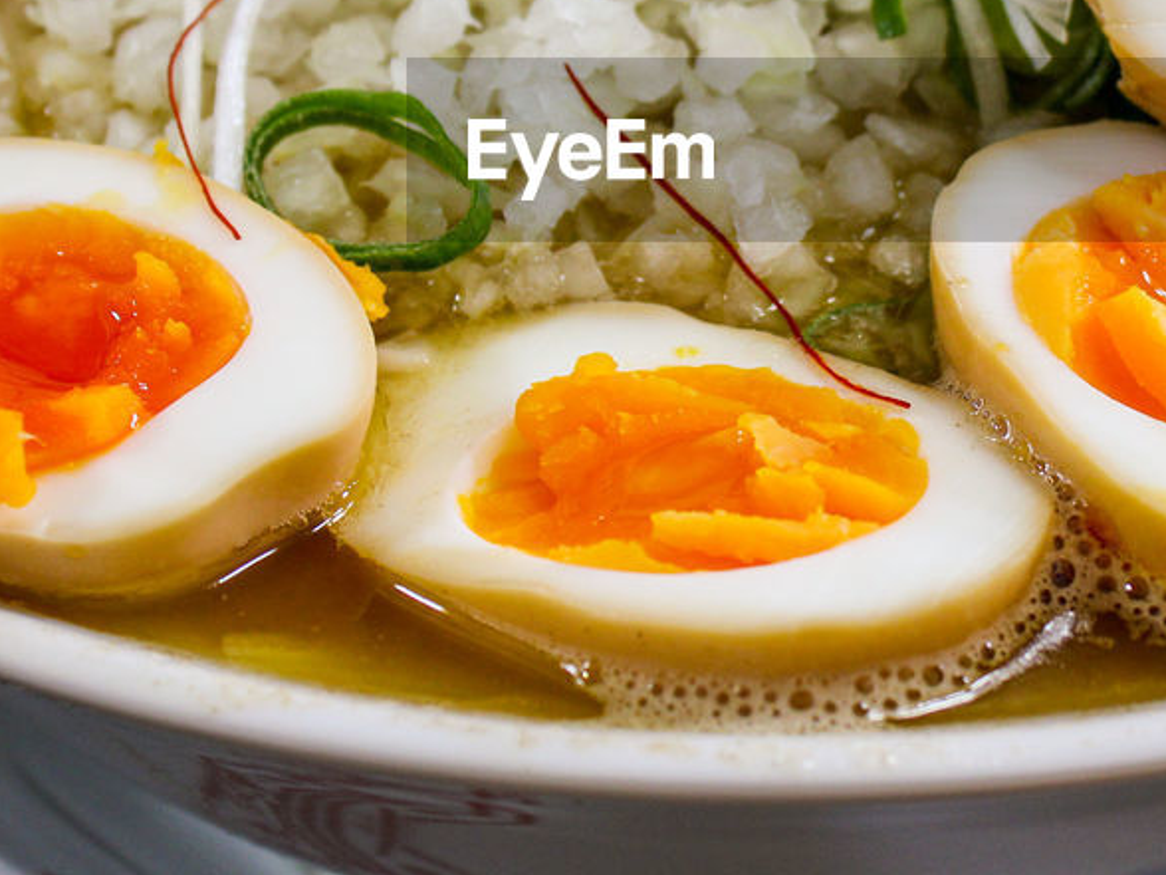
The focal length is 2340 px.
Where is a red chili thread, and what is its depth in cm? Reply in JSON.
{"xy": [740, 262], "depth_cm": 20.5}
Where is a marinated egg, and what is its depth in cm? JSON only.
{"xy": [689, 495], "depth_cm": 17.7}
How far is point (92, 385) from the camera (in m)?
0.180
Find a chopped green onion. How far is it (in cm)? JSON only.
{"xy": [387, 127], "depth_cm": 21.2}
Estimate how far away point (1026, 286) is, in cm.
18.8
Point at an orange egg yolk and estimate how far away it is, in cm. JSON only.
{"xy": [693, 471], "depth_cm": 17.8}
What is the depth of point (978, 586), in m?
0.173
